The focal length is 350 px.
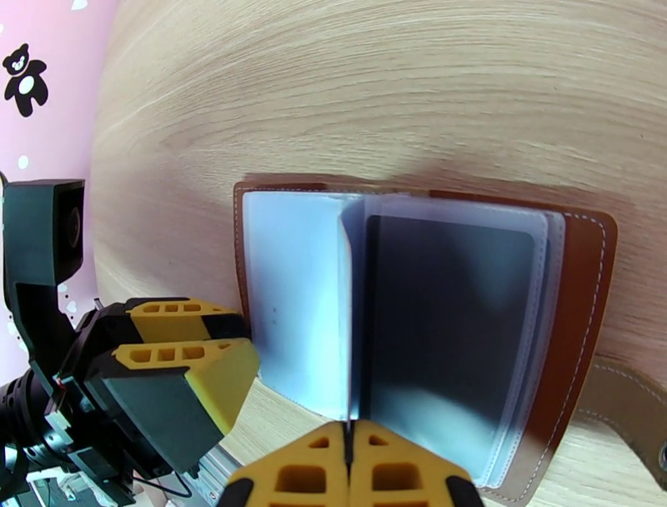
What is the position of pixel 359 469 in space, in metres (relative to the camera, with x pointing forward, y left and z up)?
(0.065, -0.003, -0.044)

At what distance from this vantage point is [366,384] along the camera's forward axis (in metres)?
0.124

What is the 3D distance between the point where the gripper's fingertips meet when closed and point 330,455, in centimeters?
2.1

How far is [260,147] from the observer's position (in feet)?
0.512

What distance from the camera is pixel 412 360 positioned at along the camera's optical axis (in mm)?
110

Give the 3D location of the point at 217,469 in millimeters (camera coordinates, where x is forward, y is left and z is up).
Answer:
(273, 122, -198)

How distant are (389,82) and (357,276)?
0.068 metres

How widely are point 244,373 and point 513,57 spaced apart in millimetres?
157

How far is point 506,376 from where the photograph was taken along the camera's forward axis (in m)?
0.091

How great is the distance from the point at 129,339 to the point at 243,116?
0.130 meters

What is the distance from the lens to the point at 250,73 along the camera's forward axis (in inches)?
6.04

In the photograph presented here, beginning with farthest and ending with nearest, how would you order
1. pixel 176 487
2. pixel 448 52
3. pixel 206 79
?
pixel 176 487
pixel 206 79
pixel 448 52

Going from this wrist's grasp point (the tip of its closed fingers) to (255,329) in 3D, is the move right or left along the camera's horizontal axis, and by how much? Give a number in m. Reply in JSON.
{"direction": "left", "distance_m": 0.046}

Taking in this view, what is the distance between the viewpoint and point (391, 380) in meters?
0.117

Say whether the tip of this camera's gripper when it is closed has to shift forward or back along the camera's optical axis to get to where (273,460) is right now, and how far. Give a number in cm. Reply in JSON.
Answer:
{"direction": "back", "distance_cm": 2.2}

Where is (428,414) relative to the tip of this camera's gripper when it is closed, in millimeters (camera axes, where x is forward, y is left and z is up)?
(20, -26, -3)

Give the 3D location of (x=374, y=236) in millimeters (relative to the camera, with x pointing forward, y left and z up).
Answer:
(112, -10, 8)

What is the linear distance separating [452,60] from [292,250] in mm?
93

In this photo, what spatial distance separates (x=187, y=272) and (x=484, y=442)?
20.6 cm

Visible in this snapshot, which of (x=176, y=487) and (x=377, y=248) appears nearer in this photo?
(x=377, y=248)

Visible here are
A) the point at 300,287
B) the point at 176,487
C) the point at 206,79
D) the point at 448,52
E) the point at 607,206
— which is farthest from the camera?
the point at 176,487

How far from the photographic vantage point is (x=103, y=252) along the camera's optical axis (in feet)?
1.328

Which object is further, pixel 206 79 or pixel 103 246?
pixel 103 246

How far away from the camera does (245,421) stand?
0.210 metres

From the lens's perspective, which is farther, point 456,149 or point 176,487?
point 176,487

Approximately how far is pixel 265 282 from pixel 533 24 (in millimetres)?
147

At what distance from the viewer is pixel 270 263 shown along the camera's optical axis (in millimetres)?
150
